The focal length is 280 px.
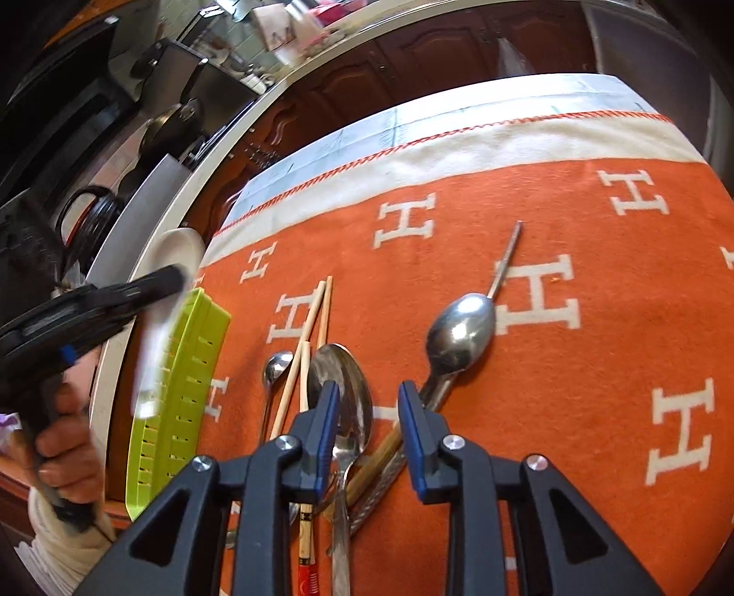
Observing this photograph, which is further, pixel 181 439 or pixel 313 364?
pixel 181 439

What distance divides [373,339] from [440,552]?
0.415 feet

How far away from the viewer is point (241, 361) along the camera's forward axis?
0.231 m

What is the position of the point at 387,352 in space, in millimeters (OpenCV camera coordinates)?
(11, 21, 160)

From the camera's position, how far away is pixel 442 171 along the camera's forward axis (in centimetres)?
20.0

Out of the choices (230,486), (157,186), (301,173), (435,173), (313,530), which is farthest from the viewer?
(157,186)

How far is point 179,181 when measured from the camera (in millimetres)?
487

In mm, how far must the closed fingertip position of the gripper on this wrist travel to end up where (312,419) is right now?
42

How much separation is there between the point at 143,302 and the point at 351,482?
0.163 meters

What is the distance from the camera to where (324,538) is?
4.93 inches

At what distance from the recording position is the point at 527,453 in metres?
0.099

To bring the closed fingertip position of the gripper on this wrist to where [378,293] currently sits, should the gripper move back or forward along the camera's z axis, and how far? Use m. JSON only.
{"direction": "forward", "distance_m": 0.052}

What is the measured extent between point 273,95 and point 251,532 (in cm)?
102.4

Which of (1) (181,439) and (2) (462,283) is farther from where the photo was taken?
(1) (181,439)

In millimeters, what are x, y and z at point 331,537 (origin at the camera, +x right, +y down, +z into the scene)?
(-21, 128, 124)

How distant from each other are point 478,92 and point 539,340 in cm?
31.2

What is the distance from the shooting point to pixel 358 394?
13.4 cm

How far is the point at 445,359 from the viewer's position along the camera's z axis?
0.414 ft

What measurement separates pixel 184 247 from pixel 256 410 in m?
0.131

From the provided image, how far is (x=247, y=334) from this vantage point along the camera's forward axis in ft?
0.796

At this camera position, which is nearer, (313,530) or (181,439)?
(313,530)

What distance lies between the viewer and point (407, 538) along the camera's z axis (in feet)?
0.349

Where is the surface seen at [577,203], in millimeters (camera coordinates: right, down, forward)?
(131, -71, 129)

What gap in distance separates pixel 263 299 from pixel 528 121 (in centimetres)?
30.0

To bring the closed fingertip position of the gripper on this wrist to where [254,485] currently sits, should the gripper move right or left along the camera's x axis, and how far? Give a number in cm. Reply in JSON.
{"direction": "left", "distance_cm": 3.0}

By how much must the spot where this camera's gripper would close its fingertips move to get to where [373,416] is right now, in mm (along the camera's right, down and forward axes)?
(2, 18, 17)

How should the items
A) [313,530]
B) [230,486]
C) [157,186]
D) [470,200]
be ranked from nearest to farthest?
[230,486] → [313,530] → [470,200] → [157,186]
